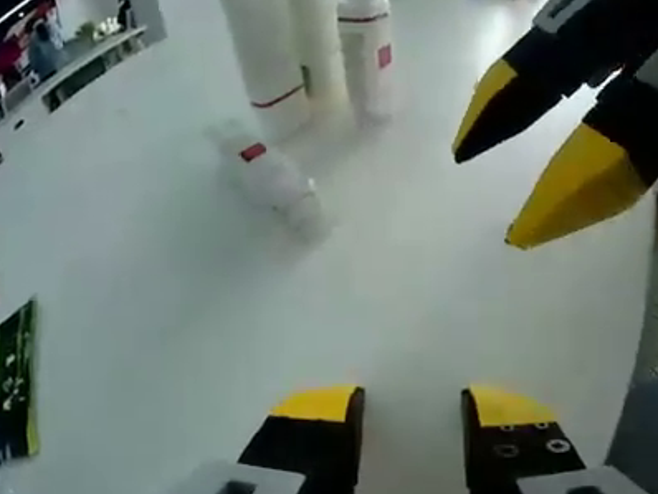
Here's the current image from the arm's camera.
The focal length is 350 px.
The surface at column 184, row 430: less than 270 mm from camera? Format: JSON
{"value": true}

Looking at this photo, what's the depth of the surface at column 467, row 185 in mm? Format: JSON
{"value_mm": 189}

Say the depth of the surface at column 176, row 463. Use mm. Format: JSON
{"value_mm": 122}

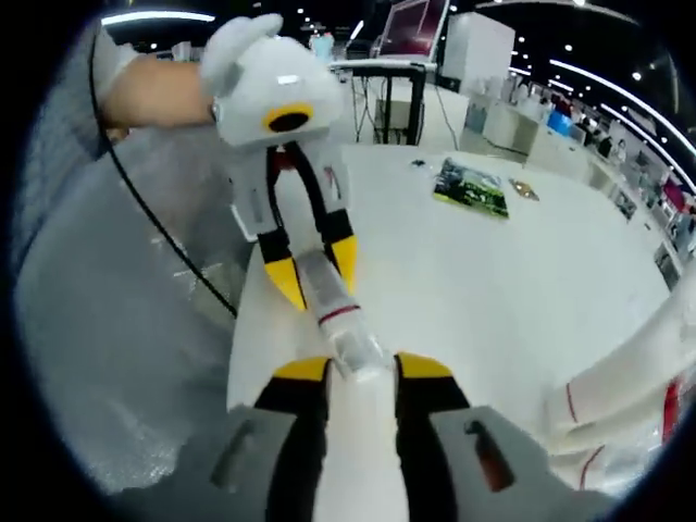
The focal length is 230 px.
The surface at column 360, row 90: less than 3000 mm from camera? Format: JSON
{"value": true}

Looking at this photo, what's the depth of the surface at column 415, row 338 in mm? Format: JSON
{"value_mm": 170}

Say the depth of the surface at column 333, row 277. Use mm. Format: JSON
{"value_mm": 161}

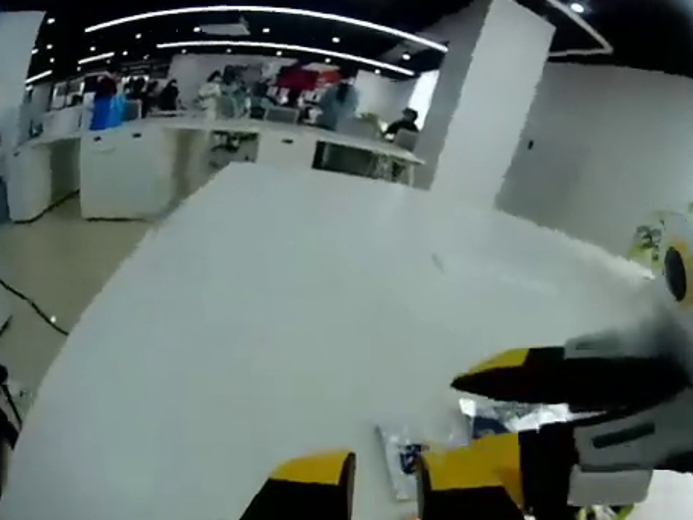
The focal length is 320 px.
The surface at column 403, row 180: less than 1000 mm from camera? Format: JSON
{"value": false}

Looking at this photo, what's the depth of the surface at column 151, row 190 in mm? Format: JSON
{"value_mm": 2119}

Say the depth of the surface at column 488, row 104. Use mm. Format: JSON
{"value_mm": 2218}

